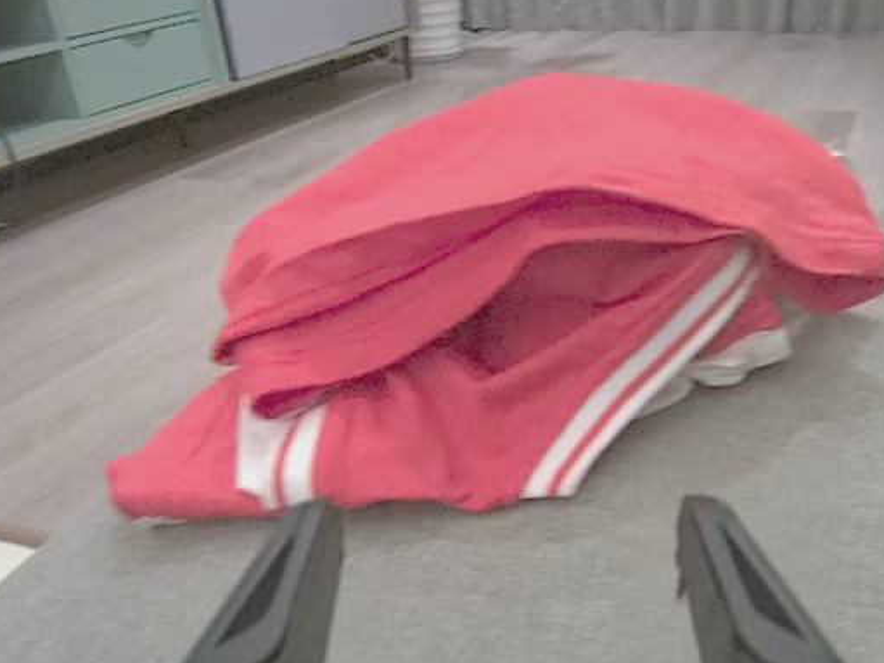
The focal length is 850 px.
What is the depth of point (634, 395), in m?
0.257
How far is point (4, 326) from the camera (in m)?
1.323
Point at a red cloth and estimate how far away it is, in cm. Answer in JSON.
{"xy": [547, 257], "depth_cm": 24.9}
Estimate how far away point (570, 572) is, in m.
0.226
